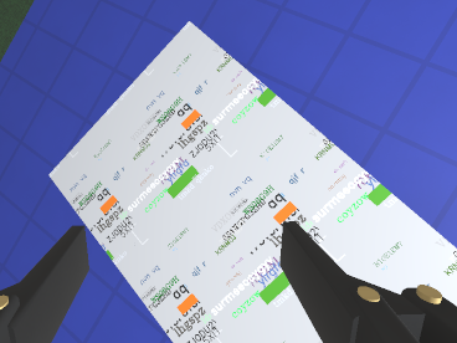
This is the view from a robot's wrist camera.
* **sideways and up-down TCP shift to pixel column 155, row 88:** left by 1.8 cm, up by 6.1 cm
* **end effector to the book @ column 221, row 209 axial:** 4.3 cm
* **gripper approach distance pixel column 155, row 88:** 7.9 cm
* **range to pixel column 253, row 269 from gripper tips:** 5.7 cm
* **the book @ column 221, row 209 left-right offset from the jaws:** right by 2.1 cm
